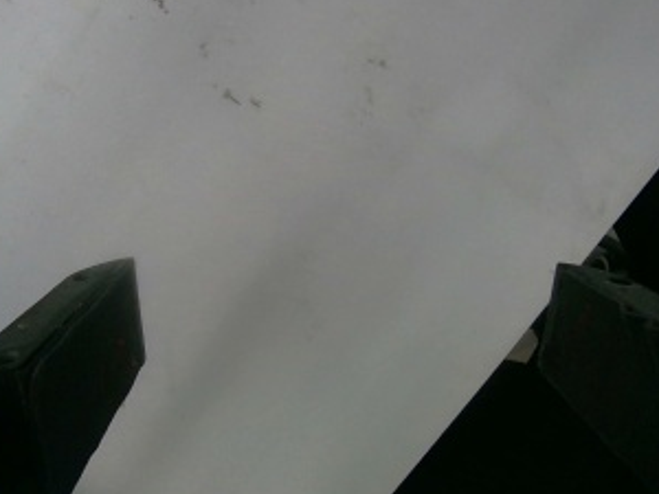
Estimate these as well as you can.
Is it the spot at [29, 339] or the spot at [528, 418] that's closer to the camera?
The spot at [29, 339]

Can you tell how far the spot at [370, 446] is from the camera?
Around 9.5 in

Depth reading at the spot at [493, 16]?
Around 8.5 in

Can you tell how far the spot at [462, 91] is from the camera?
Around 8.6 in

How far does the camera sit from the spot at [464, 51]?
Around 8.5 in

What's the camera depth reading for the spot at [343, 387]?
Around 9.2 in

